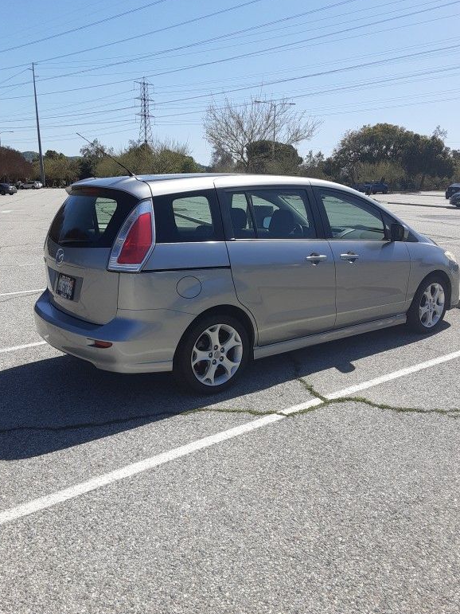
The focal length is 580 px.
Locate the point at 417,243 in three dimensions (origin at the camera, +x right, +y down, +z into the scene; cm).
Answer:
(196, -67, 603)

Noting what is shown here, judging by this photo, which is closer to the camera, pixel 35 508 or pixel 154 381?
pixel 35 508

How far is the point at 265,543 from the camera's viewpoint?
274 centimetres

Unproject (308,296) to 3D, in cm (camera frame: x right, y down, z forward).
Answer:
(67, -9, 493)

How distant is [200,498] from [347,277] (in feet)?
9.08

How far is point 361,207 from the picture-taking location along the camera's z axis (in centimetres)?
560

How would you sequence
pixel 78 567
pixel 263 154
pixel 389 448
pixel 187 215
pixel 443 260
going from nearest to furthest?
pixel 78 567, pixel 389 448, pixel 187 215, pixel 443 260, pixel 263 154

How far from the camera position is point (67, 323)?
4343 millimetres

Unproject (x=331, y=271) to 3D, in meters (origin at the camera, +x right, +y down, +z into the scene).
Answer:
(0.90, -0.32, 5.09)

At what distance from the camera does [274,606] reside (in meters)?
2.35

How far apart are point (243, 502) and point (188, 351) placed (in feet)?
4.72

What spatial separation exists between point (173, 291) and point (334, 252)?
1743 mm

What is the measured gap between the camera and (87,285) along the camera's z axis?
165 inches

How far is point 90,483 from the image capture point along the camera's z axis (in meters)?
3.24

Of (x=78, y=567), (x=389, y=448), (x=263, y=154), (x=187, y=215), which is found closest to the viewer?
(x=78, y=567)

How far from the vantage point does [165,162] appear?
46076 mm

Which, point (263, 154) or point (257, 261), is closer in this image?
point (257, 261)

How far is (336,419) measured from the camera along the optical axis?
4.10 meters

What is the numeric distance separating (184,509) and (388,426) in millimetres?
1679

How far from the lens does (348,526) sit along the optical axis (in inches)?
113

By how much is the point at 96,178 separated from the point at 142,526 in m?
3.11

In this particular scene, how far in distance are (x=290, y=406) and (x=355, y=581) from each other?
187 cm

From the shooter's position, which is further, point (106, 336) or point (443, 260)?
point (443, 260)
